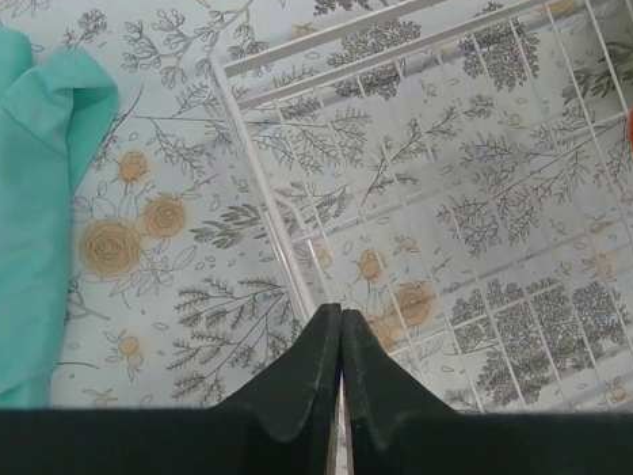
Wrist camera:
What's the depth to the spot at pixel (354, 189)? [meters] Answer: It's 0.366 m away.
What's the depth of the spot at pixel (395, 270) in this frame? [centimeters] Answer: Approximately 36.4 cm.
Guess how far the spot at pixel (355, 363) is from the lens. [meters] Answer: Maybe 0.099 m.
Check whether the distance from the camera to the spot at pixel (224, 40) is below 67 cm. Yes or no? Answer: yes
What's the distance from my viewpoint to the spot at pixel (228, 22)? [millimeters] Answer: About 370 mm.
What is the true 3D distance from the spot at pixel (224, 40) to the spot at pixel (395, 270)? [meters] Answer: About 0.196 m apart.
